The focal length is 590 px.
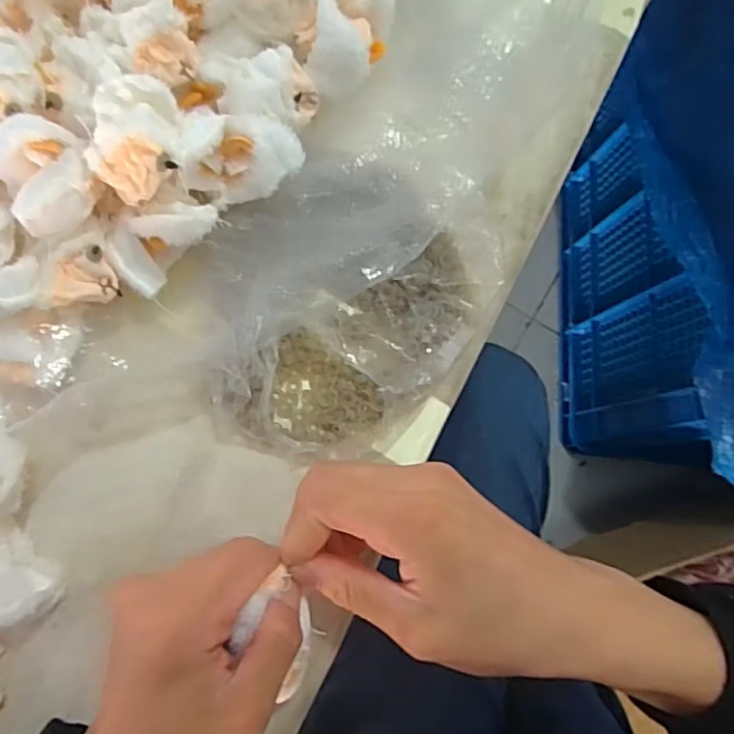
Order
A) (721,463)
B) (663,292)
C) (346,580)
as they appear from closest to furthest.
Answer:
(346,580), (721,463), (663,292)

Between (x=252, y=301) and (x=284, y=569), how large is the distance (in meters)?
0.13

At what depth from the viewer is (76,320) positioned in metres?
0.31

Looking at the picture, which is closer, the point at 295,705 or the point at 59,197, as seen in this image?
the point at 59,197

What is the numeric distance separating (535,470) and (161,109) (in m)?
0.32

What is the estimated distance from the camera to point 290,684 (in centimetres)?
27.0

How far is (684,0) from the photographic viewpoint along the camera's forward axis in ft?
2.74

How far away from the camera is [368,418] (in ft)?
1.09

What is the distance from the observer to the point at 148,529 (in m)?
0.30

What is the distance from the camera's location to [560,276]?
45.08 inches

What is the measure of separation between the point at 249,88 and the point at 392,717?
0.38 meters

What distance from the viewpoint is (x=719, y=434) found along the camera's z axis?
747mm

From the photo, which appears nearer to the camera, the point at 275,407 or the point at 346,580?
the point at 346,580

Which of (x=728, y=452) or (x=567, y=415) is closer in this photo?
(x=728, y=452)

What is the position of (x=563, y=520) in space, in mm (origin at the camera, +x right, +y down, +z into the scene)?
(324, 262, 1094)

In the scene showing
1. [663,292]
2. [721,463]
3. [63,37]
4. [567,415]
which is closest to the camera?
[63,37]

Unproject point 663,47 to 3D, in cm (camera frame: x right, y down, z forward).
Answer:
(38.8, -43.0, 86.5)

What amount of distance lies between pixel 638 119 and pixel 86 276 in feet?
2.84

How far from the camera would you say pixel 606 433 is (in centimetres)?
101.7

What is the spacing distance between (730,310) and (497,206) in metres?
0.49

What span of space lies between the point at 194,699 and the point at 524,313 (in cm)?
100.8

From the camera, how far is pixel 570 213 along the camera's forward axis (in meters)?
1.14

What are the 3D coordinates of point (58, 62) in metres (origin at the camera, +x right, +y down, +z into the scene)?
(-0.163, -0.161, 0.288)
